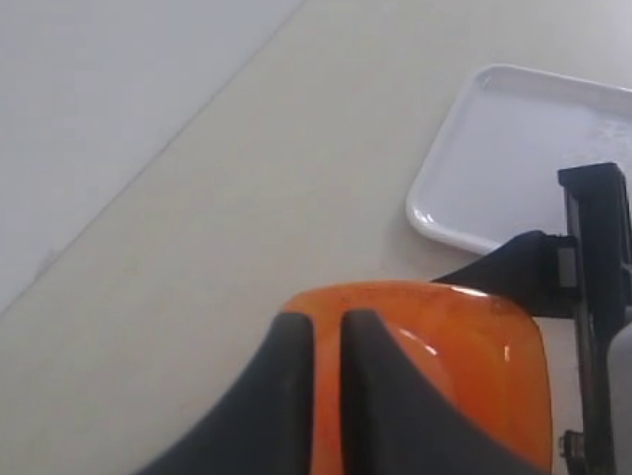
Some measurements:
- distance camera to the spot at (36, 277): 49.2 centimetres
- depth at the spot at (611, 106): 52.6 centimetres
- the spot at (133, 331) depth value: 46.1 centimetres
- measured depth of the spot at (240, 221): 50.7 centimetres
